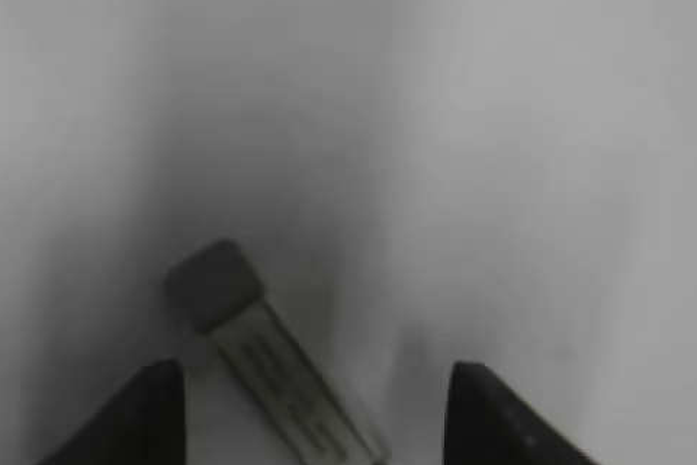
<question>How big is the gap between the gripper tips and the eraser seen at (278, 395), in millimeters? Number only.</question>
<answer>24</answer>
